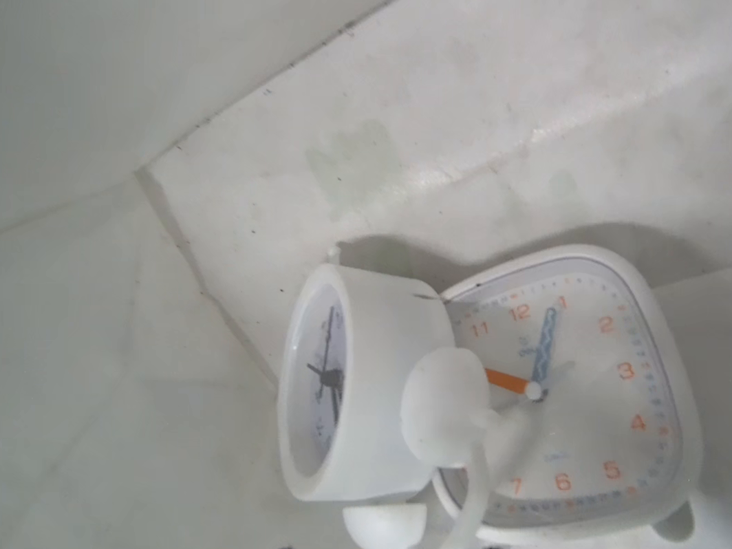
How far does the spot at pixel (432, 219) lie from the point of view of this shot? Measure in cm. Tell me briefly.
About 16.9 cm.
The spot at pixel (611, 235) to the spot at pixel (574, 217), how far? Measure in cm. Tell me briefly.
Somewhere around 1.2 cm.
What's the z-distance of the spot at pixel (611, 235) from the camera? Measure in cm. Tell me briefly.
Estimated at 14.5 cm.
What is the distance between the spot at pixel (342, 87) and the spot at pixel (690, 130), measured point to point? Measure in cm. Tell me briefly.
About 10.2 cm apart.
